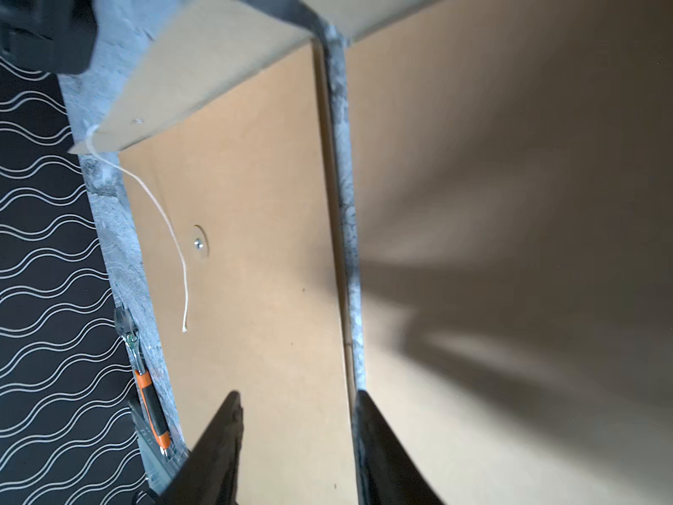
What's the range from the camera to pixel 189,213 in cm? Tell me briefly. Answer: 18.1 cm, roughly.
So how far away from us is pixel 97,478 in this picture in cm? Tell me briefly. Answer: 43.4 cm or so.
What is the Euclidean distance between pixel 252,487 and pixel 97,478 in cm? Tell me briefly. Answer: Straight line: 43.7 cm.
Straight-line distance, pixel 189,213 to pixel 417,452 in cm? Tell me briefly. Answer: I'd say 17.6 cm.
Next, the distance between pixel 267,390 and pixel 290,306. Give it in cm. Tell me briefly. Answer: It comes to 6.8 cm.
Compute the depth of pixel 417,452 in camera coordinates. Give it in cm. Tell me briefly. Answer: Close to 12.0 cm.
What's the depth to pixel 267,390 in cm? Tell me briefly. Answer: Depth: 17.6 cm.
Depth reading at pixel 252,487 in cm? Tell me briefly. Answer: I'd estimate 22.3 cm.
